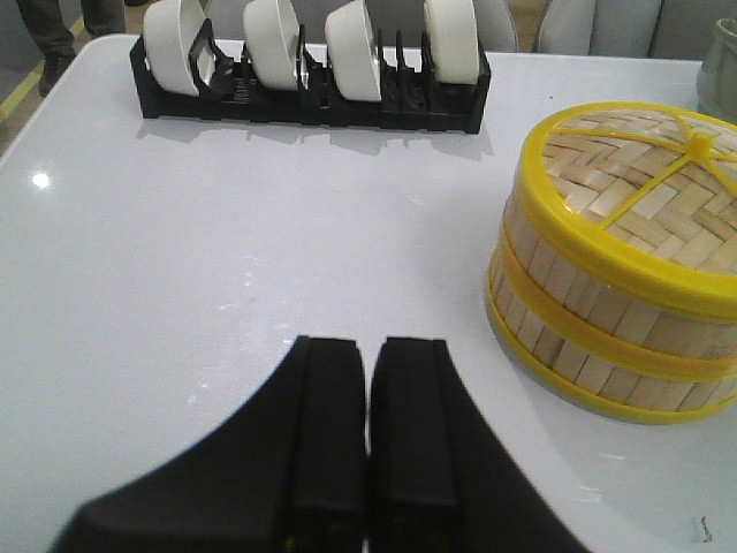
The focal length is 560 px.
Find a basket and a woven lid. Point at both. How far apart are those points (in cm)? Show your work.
Basket: pixel (613, 285), depth: about 34.6 cm
Woven lid: pixel (628, 184), depth: about 36.8 cm
Gap across the image: about 6.6 cm
Depth gap = 36.8 - 34.6 = 2.2 cm
Straight-line distance = sqrt(gap across the image^2 + depth gap^2) = sqrt(6.6^2 + 2.2^2) = 7.0 cm
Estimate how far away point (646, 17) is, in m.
0.956
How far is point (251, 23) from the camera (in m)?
0.629
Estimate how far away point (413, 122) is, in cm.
67.8
